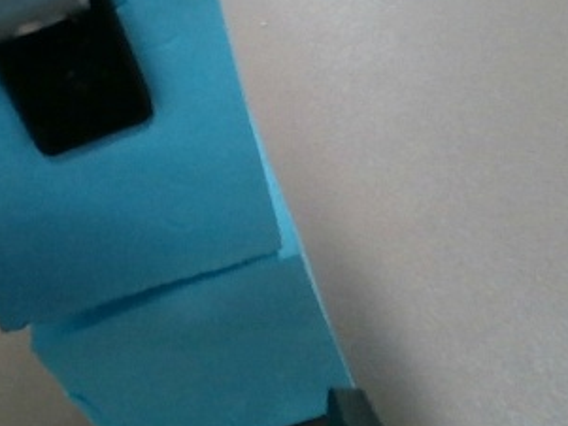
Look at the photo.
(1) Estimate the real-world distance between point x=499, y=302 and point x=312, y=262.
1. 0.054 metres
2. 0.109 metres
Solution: 1
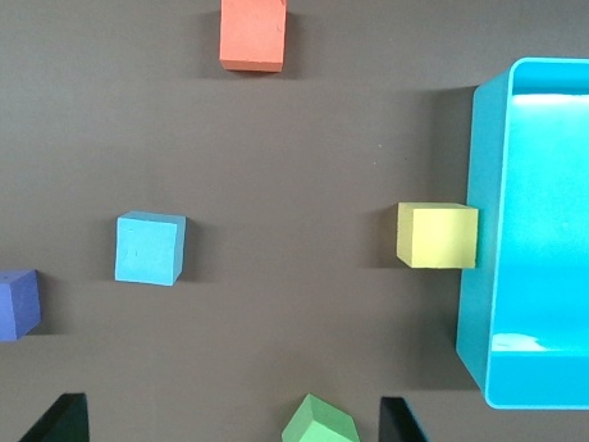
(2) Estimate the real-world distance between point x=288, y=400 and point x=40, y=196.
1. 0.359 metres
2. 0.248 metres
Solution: 1
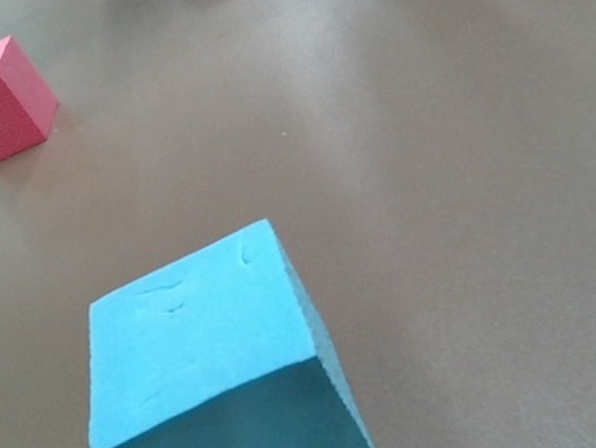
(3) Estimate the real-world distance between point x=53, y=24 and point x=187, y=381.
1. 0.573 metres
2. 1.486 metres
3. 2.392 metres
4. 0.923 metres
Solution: 1
